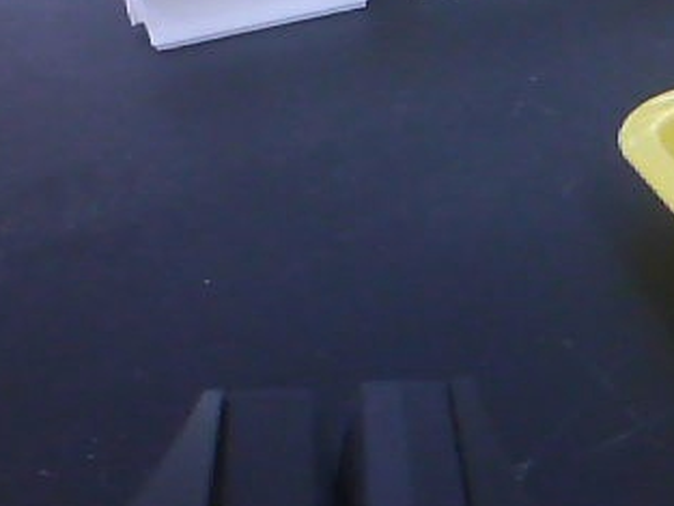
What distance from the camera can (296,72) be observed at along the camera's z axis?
56.4cm

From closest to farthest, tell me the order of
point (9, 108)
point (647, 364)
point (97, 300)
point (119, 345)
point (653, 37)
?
point (647, 364) → point (119, 345) → point (97, 300) → point (653, 37) → point (9, 108)

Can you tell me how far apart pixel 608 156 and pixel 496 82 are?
9.1 cm

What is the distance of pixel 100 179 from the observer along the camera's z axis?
0.503m

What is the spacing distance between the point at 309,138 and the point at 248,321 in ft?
0.445

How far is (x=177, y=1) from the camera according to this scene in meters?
0.600

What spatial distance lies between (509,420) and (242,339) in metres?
0.106

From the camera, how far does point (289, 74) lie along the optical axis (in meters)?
0.562

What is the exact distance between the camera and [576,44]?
533 mm

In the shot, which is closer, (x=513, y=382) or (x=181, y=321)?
(x=513, y=382)

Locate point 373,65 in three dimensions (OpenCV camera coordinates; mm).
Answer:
(19, -99, 555)

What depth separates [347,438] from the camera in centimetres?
10.3

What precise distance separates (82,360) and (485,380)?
149 mm

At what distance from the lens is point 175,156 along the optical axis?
0.511 meters

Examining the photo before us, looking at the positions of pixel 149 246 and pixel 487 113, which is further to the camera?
pixel 487 113

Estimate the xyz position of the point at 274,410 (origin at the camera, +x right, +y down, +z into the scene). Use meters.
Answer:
(-0.006, 0.016, 0.108)

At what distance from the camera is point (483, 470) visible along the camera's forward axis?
3.90 inches

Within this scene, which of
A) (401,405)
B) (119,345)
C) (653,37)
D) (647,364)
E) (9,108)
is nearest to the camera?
(401,405)

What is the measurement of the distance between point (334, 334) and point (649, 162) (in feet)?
0.417

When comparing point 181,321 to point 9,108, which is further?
point 9,108

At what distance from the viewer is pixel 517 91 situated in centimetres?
50.4

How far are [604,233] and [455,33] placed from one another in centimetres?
20.9

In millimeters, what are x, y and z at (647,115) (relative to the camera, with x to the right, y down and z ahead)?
(117, -52, 401)
